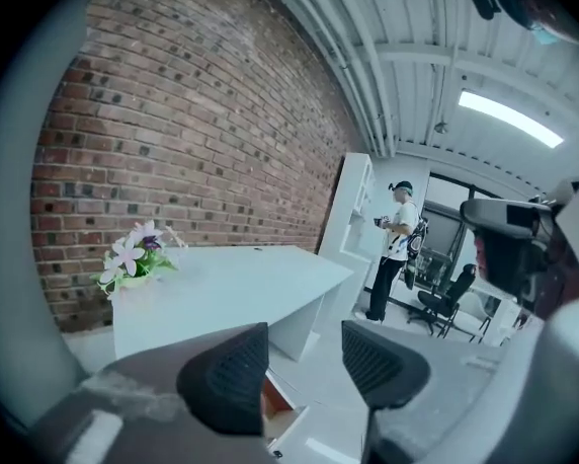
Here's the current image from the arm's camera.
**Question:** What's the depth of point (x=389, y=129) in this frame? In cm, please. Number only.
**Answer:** 158.0

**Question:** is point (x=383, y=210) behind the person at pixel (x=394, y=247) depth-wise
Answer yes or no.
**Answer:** Yes.

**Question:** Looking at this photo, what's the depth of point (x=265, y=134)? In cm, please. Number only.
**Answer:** 84.9

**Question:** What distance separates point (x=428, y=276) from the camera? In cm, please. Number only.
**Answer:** 210.0

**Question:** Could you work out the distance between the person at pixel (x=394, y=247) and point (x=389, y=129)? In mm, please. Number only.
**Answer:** 1556

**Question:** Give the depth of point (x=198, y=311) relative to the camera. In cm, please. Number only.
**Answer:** 32.7

